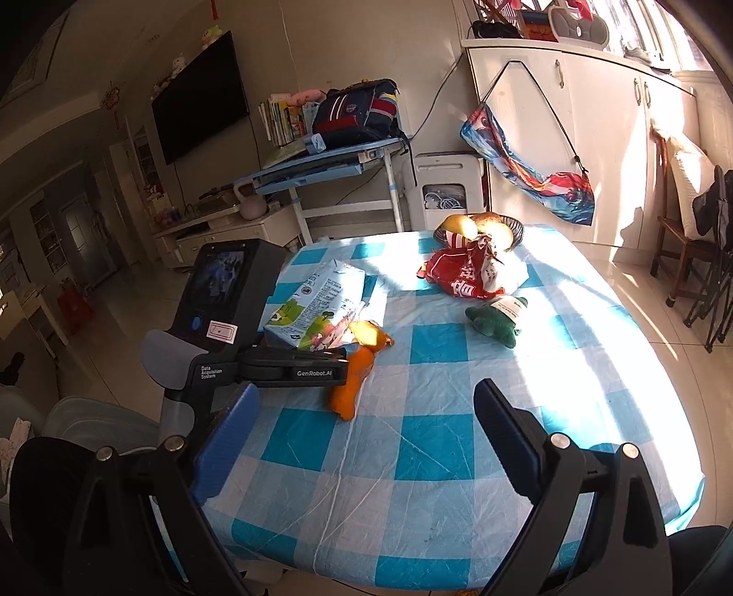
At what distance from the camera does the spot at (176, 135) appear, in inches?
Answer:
64.8
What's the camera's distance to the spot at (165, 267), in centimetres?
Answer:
227.2
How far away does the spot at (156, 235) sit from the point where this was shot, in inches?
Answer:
80.1
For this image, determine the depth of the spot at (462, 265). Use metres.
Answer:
0.338
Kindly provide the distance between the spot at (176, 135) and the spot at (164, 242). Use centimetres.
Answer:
97.7
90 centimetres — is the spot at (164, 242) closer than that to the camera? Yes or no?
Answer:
no
